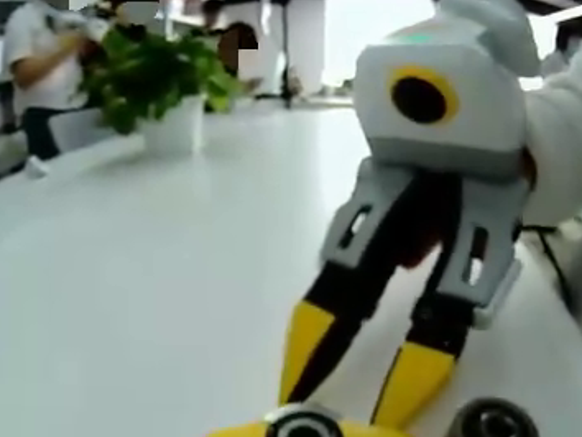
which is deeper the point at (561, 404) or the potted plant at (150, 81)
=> The potted plant at (150, 81) is further away.
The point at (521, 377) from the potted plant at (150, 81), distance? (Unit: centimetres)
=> Best guess: 72.1 centimetres.
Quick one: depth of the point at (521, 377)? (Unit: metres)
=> Its depth is about 0.146 metres.
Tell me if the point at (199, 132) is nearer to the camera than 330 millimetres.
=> No.
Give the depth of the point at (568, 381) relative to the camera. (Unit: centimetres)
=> Around 13.5 centimetres.
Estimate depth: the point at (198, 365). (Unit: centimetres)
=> The depth is 16.9 centimetres.
